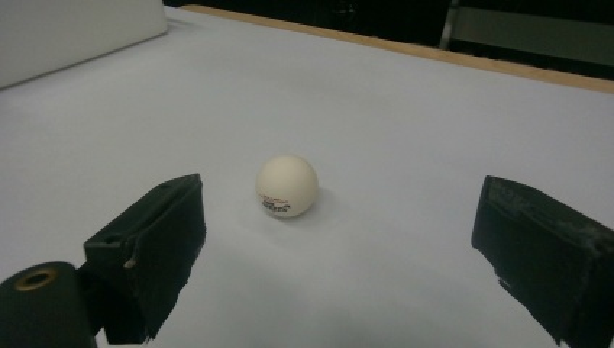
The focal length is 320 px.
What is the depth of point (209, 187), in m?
0.23
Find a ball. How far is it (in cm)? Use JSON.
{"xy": [287, 180], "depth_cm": 18.9}
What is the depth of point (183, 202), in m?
0.08
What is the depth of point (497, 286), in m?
0.17
